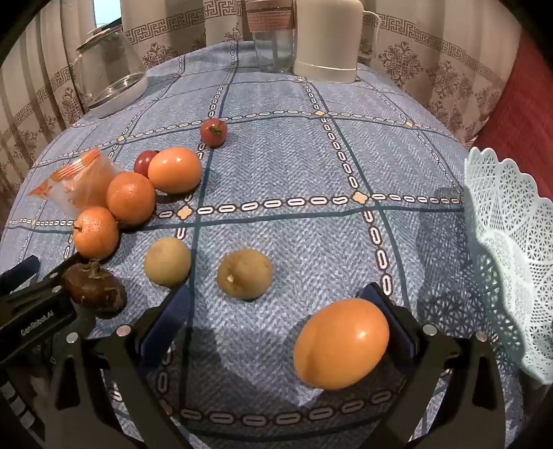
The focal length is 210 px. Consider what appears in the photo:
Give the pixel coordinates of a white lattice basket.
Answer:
(512, 249)

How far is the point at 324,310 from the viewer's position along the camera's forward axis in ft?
0.257

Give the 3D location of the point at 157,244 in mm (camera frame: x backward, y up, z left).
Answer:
(-105, -10, 65)

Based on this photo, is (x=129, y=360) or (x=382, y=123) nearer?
(x=129, y=360)

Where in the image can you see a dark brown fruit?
(93,287)

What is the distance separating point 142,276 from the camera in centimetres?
11.5

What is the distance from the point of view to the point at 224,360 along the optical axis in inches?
3.47

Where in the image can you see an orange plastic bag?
[74,185]

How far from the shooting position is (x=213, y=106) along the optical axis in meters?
0.233

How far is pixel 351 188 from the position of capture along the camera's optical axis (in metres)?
0.150

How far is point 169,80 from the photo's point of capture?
337 millimetres

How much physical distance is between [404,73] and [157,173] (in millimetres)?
645

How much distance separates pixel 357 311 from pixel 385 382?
5.5 centimetres

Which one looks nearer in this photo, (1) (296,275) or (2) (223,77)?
(1) (296,275)

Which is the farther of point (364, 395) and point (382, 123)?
point (382, 123)

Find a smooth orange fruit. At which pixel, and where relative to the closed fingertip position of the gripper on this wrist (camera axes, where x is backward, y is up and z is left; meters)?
[340,344], offset (0.065, -0.005, -0.022)

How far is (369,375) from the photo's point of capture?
0.260 ft

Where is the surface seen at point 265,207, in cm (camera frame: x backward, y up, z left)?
(-14.2, 1.2, 0.6)

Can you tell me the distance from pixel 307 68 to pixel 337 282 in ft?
1.186

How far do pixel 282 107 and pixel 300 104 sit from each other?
2.5cm

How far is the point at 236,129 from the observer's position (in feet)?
0.658
